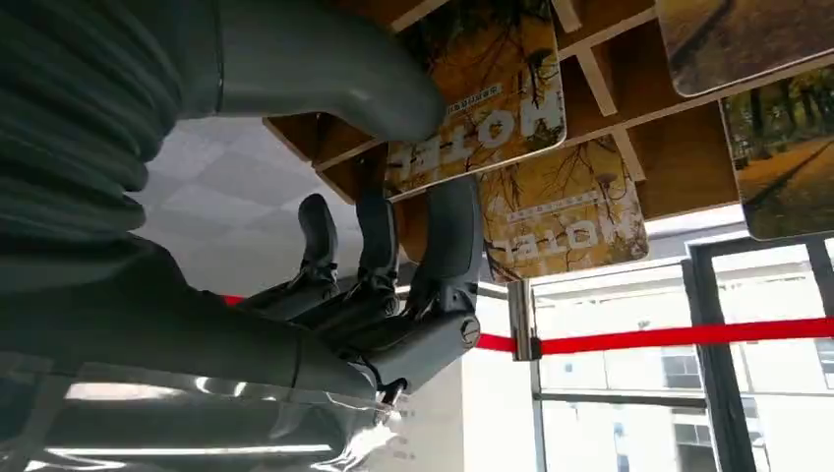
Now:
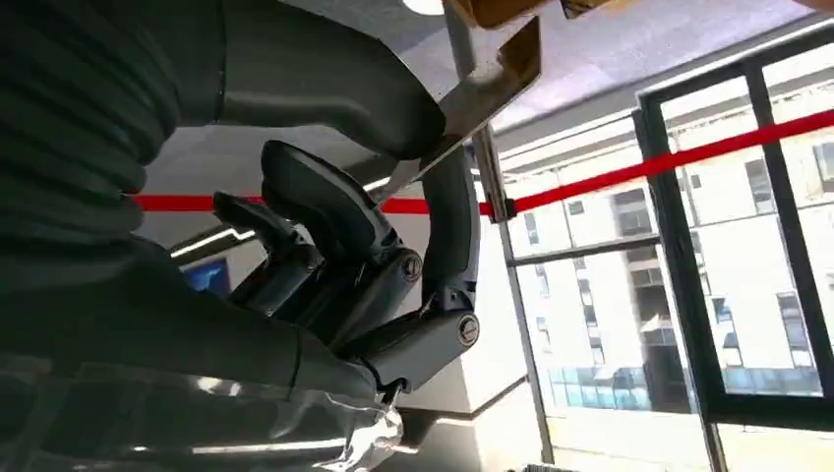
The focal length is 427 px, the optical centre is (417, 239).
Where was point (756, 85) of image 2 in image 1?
[818, 255]
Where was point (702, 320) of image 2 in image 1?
out of view
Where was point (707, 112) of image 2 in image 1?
[764, 271]
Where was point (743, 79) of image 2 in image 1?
[803, 246]
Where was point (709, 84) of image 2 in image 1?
[766, 246]
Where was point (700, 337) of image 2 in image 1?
out of view
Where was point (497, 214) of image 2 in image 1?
[520, 353]
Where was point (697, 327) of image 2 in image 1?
out of view
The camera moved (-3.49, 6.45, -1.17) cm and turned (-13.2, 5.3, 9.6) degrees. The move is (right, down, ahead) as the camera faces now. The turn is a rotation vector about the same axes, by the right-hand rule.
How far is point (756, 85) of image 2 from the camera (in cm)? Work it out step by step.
Same point in image 1: (818, 255)
Lens distortion: small
Corrected for the turn = (818, 255) rotated by (13.2, -5.3, -9.6) degrees = (751, 97)
Disparity in y = 97 − 85 = 12 px
Pixels from centre = 97 − 239 = -142 px
Depth = (focal length × move down − pixels from centre × move ahead) / disparity = (427 × 6.45 − (-142) × (-1.17)) / 12 = (2754.15 − 166.14) / 12 = 2588.01 / 12 = 215.7 cm
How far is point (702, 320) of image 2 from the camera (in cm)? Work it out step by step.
Same point in image 1: out of view, so can't triangulate
Estimated depth ≈ 253.2 cm
